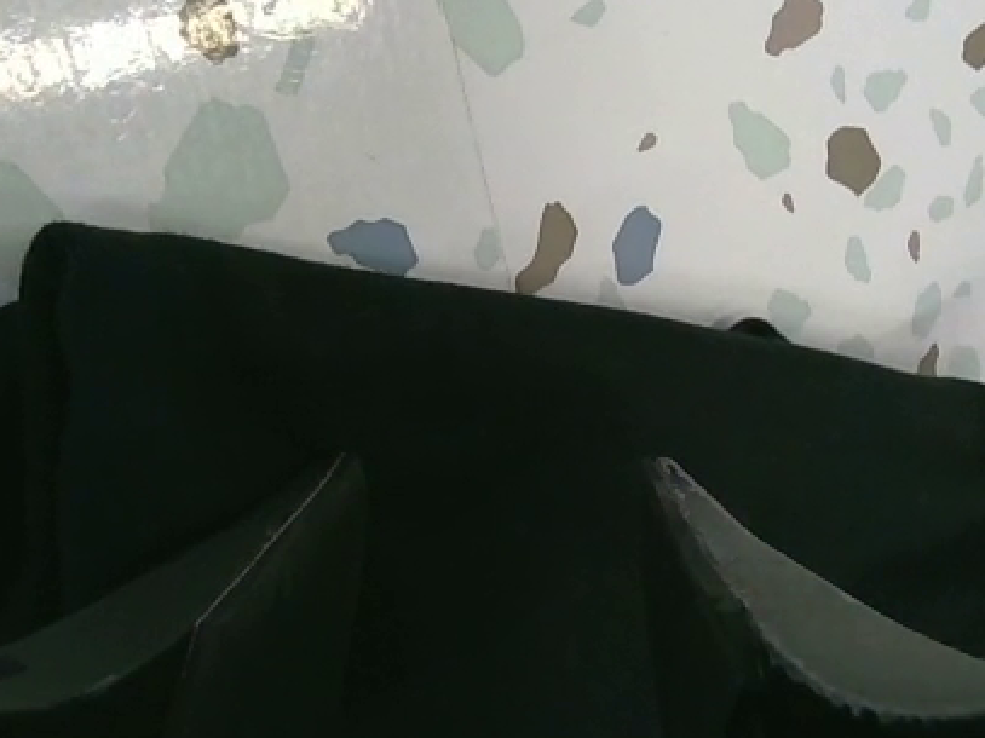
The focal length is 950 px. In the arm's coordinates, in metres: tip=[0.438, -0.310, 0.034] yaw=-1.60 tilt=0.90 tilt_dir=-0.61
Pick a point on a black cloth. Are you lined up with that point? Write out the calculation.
Black cloth: pixel (15, 456)
Spot straight below the gripper: (458, 455)
Offset right in the picture ≈ -0.064 m
Offset up in the picture ≈ 0.009 m
Picture right, in the arm's axes = (cos(yaw), sin(yaw)) = (cos(-1.60), sin(-1.60)) = (-0.029, -1.000)
Picture up, in the arm's axes = (-sin(yaw), cos(yaw)) = (1.000, -0.029)
Move = offset right * picture right + offset up * picture up = -0.064 * (-0.029, -1.000) + 0.009 * (1.000, -0.029) = (0.011, 0.064) m
Goal = tip + move = (0.438, -0.310) + (0.011, 0.064) = (0.449, -0.246) m
Length of the move = sqrt(0.011^2 + 0.064^2) = 0.065 m
Lined up (within 0.02 m)? 0.065 >= 0.02, so no
